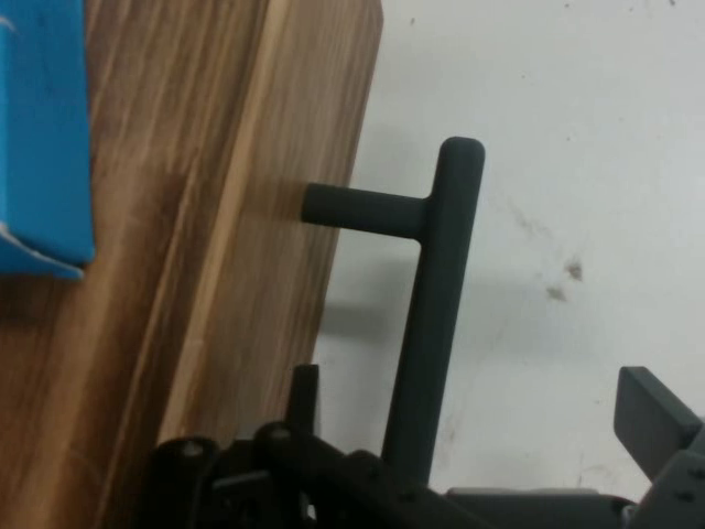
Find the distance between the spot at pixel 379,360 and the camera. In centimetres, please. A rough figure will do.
27 cm
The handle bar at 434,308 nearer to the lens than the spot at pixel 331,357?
yes
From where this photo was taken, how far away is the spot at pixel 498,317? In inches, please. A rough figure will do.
11 in
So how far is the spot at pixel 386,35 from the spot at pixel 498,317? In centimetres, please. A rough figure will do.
14 cm
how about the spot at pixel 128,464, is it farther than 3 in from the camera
yes
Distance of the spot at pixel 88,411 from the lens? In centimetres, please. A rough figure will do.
14 cm
